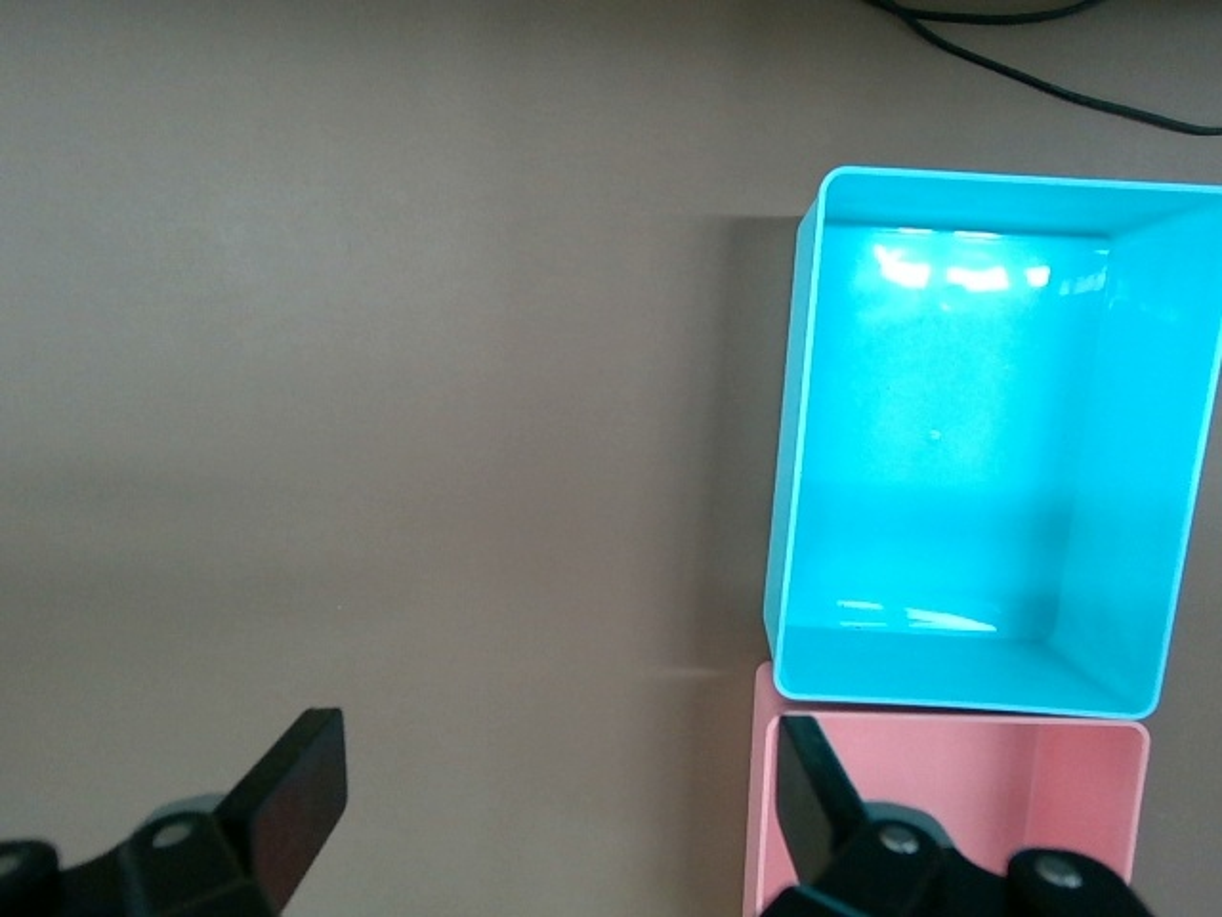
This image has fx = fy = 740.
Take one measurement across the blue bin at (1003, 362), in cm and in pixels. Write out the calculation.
True size ~ 31.6 cm
Edge pixels: (978, 708), (1010, 176)
Size in the image = sqrt((1010 - 978)**2 + (708 - 176)**2) = 533 px
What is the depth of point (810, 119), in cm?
50.0
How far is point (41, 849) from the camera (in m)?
0.109
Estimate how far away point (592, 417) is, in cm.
53.6
